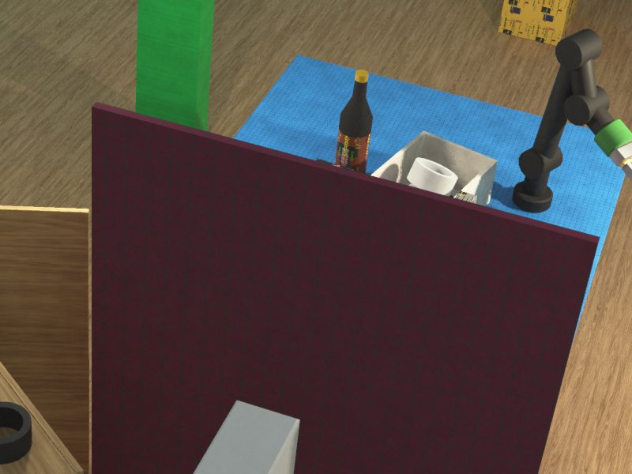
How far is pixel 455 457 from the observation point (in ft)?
9.310

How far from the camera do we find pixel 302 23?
5.427m

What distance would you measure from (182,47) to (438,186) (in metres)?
1.404

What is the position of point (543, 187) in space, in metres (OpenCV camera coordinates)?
(0.539, -0.117, 3.389)

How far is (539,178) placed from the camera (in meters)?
3.365

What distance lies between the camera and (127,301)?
2.902 metres

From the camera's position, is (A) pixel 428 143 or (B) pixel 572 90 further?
(A) pixel 428 143

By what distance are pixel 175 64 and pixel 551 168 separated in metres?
1.494

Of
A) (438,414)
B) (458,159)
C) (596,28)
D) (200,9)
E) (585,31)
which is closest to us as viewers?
(438,414)

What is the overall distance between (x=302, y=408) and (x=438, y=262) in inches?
19.72

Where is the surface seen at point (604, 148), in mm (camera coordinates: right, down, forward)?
(641, -196, 3179)

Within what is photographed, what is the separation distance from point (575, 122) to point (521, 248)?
0.778 meters

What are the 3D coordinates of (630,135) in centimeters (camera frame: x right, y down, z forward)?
(69.6, -22.4, 316.6)

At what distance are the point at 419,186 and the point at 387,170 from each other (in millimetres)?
98

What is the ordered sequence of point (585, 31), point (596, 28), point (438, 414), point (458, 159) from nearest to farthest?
point (438, 414)
point (585, 31)
point (458, 159)
point (596, 28)

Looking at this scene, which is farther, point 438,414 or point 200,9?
point 200,9

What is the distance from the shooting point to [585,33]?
3154 millimetres

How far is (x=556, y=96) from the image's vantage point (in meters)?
3.227

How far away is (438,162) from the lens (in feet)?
11.270

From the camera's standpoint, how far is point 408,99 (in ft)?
12.399

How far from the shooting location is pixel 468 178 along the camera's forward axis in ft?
11.181

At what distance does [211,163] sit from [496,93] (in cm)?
265.8
